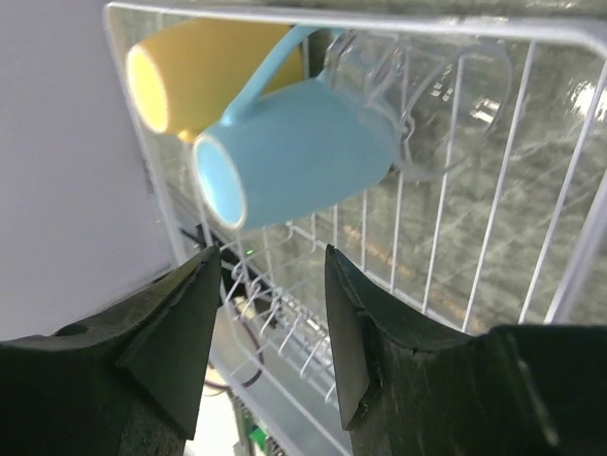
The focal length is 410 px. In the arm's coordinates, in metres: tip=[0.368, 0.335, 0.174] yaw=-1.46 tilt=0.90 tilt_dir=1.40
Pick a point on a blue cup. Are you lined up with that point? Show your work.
Blue cup: at (288, 152)
Where the gripper would land, going straight down: (490, 131)
Error right in the image ≈ -0.059 m
Error up in the image ≈ -0.003 m
Image right, in the arm's axes = (cos(yaw), sin(yaw)) = (cos(-1.46), sin(-1.46)) = (0.111, -0.994)
Image up, in the arm's axes = (-sin(yaw), cos(yaw)) = (0.994, 0.111)
Move = error right × image right + error up × image up = -0.059 × (0.111, -0.994) + (-0.003) × (0.994, 0.111) = (-0.010, 0.058) m
Target = tip + move = (0.368, 0.335) + (-0.010, 0.058) = (0.358, 0.393) m
Length of the move = √((-0.010)² + 0.058²) = 0.059 m
Lined up (within 0.02 m)? 0.059 ≥ 0.02, so no
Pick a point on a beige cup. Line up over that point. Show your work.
Beige cup: at (189, 69)
Where the gripper would land, going straight down: (490, 131)
Error right in the image ≈ -0.144 m
Error up in the image ≈ 0.021 m
Image right, in the arm's axes = (cos(yaw), sin(yaw)) = (cos(-1.46), sin(-1.46)) = (0.111, -0.994)
Image up, in the arm's axes = (-sin(yaw), cos(yaw)) = (0.994, 0.111)
Move = error right × image right + error up × image up = -0.144 × (0.111, -0.994) + 0.021 × (0.994, 0.111) = (0.005, 0.145) m
Target = tip + move = (0.368, 0.335) + (0.005, 0.145) = (0.373, 0.480) m
Length of the move = √(0.005² + 0.145²) = 0.145 m
Lined up before moving (within 0.02 m)? 0.145 ≥ 0.02, so no
